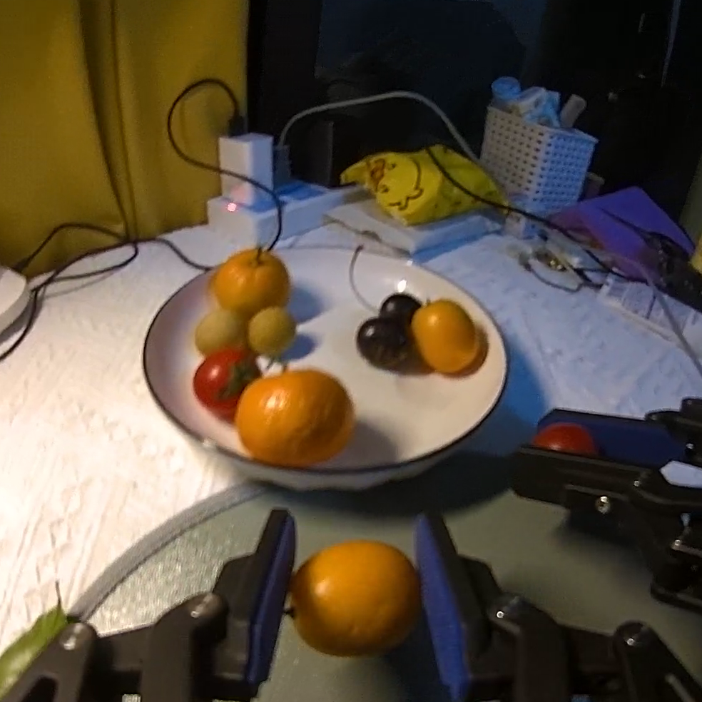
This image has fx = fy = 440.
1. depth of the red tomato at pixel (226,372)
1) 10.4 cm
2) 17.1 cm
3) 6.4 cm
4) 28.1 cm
2
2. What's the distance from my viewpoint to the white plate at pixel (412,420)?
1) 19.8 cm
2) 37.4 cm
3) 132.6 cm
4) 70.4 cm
1
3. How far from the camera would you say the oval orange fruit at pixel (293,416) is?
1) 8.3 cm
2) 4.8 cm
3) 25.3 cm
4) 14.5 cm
4
